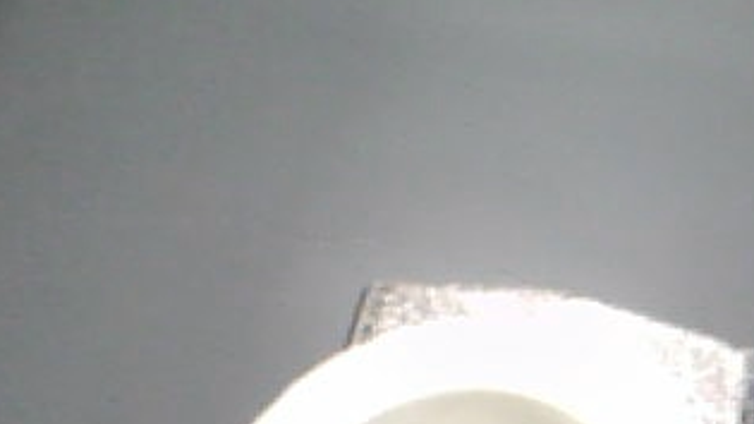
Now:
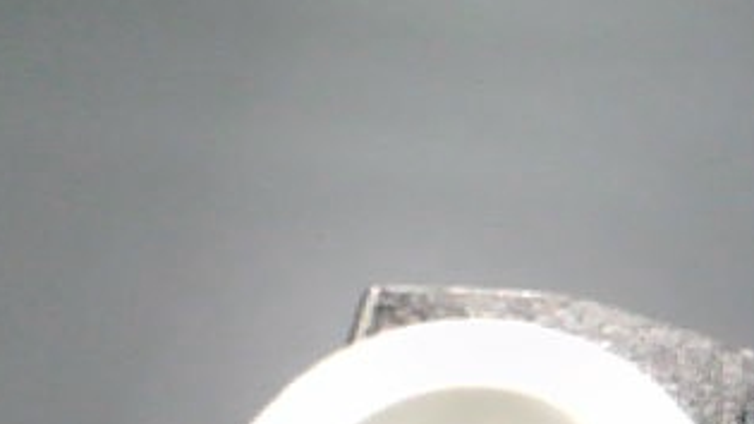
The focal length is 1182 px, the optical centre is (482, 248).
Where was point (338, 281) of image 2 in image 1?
[480, 129]
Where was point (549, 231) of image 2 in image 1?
[671, 99]
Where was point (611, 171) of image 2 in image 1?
[729, 52]
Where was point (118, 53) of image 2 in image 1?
out of view
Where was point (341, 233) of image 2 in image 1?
[482, 89]
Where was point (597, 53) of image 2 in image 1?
out of view
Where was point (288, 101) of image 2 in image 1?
out of view
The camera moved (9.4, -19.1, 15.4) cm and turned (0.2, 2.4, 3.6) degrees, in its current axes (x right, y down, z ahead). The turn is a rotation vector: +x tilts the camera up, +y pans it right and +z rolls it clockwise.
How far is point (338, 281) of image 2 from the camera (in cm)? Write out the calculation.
In image 1: (480, 129)
Lens distortion: small
With the camera's turn undone = (480, 129) rotated by (-0.2, -2.4, -3.6) degrees = (423, 135)
Parallax in y = 135 - 281 = -146 px
Pixels from centre = 135 - 248 = -113 px
Depth = (focal length * move down - pixels from centre * move ahead) / parallax = (1182 * (-19.1) - (-113) * 15.4) / (-146) = (-22576.2 - (-1740.2)) / (-146) = -20836 / (-146) = 142.7 cm
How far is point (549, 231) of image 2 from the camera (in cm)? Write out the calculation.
In image 1: (671, 99)
Lens distortion: small
With the camera's turn undone = (671, 99) rotated by (-0.2, -2.4, -3.6) degrees = (611, 94)
Parallax in y = 94 - 231 = -137 px
Pixels from centre = 94 - 248 = -154 px
Depth = (focal length * move down - pixels from centre * move ahead) / parallax = (1182 * (-19.1) - (-154) * 15.4) / (-137) = (-22576.2 - (-2371.6)) / (-137) = -20204.6 / (-137) = 147.5 cm
